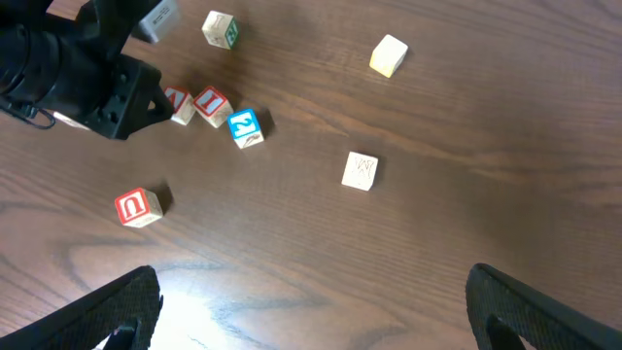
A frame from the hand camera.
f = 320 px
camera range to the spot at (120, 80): 24.6 cm
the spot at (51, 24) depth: 21.0 cm
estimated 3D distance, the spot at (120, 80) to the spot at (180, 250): 18.1 cm
